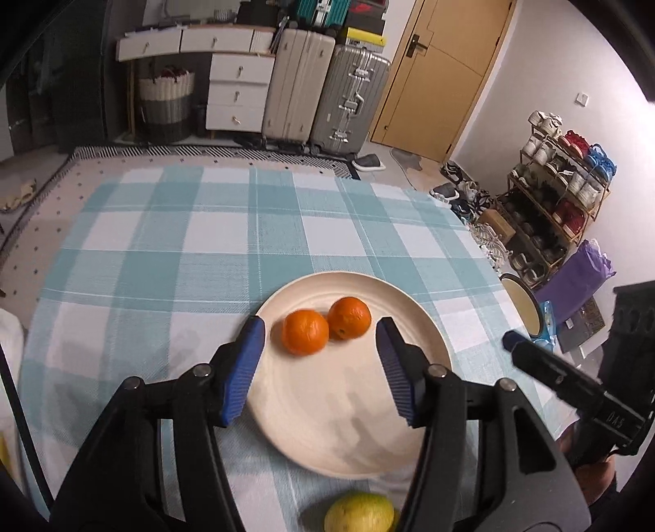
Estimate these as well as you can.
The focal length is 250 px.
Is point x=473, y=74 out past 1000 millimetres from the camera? yep
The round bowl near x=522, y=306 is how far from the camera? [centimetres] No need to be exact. The round bowl near x=522, y=306 sits about 80 centimetres away.
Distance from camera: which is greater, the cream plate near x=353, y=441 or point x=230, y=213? Point x=230, y=213, I'd say.
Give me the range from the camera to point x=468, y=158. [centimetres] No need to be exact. The depth is 255 centimetres.
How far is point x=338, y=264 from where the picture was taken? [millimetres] About 370 millimetres from the camera.
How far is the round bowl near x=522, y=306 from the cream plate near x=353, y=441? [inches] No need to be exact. My estimate is 40 inches.
